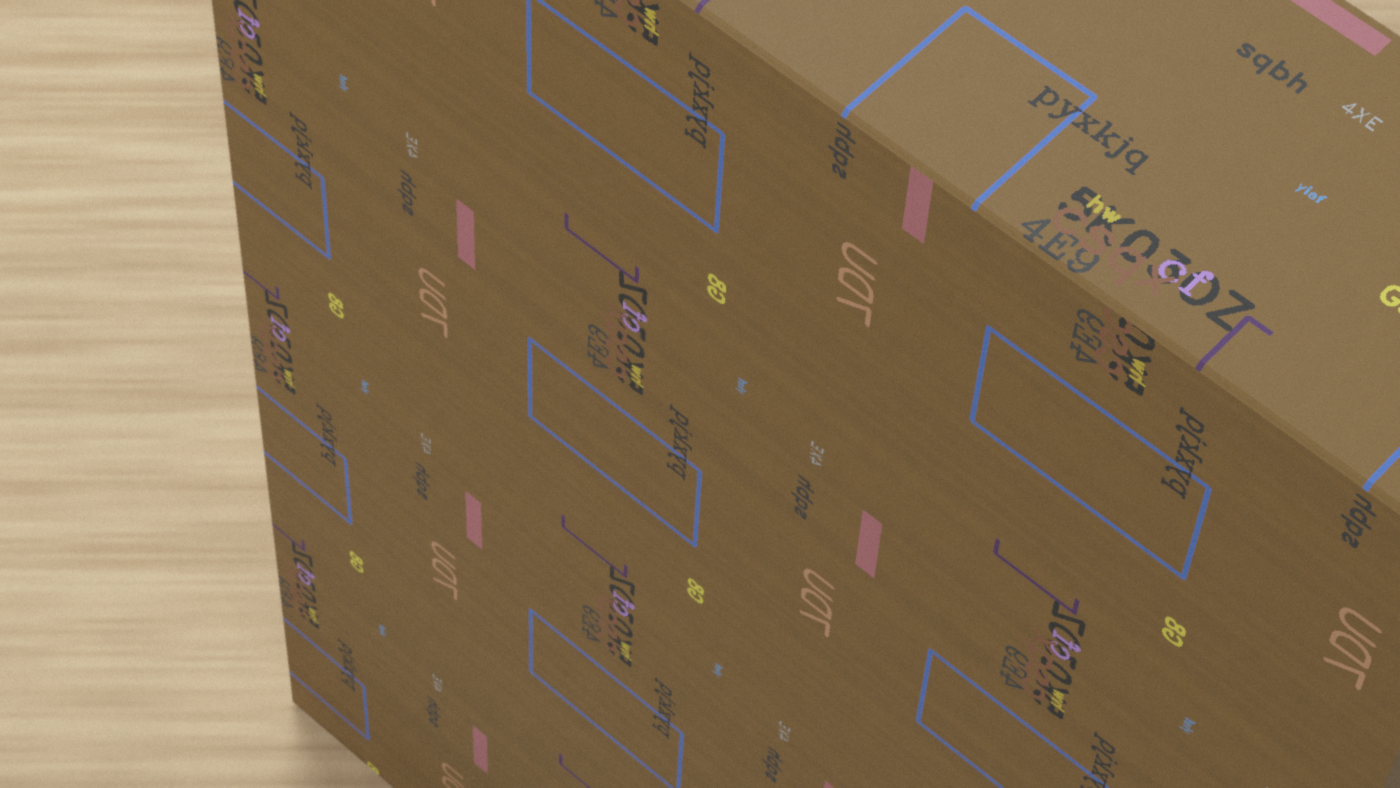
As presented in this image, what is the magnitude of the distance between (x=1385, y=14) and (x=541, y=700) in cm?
30.7

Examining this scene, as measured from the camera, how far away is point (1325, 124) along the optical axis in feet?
1.381

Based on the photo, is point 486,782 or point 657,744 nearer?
point 657,744

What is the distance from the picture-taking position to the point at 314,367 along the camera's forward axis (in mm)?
580

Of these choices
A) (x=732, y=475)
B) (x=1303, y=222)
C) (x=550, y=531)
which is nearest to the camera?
(x=1303, y=222)

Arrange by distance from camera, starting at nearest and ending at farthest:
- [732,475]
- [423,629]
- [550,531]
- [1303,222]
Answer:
[1303,222] → [732,475] → [550,531] → [423,629]

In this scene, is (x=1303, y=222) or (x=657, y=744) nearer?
(x=1303, y=222)

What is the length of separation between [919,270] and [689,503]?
0.094 meters

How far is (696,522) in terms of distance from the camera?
0.516 meters

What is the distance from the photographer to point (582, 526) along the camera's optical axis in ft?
1.788

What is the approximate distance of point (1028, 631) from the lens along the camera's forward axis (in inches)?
18.37

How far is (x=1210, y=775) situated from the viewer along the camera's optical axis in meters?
0.457

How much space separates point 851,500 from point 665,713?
100mm

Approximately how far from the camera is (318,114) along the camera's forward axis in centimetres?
52.0

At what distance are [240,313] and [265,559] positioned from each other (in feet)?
0.202

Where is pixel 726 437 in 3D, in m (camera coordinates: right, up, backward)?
(0.004, -0.006, -0.493)

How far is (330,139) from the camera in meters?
0.522

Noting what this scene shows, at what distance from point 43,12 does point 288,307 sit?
0.243 meters

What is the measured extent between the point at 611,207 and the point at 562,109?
0.052 feet

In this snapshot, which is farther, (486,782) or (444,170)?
(486,782)

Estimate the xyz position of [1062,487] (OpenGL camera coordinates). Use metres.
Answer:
(0.045, -0.012, -0.438)

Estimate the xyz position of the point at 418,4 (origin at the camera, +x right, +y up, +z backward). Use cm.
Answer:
(-3.8, 5.2, -47.7)

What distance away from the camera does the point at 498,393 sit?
53.6cm
